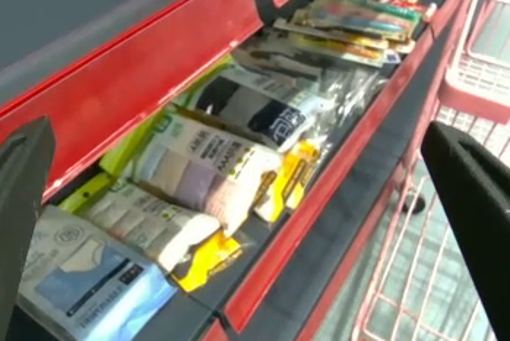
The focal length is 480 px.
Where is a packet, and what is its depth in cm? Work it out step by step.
Location: (94, 290)
Opposite edges: (54, 334), (115, 241)
Size in the image = √((115 − 54)² + (334 − 241)²) = 111 px
True size ≈ 12.5 cm
Distance = focal length × true size / size in the image = 480 × 12.5 / 111 = 54.1 cm
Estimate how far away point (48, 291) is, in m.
0.544
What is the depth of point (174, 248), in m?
0.591
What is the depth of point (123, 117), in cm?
22.1
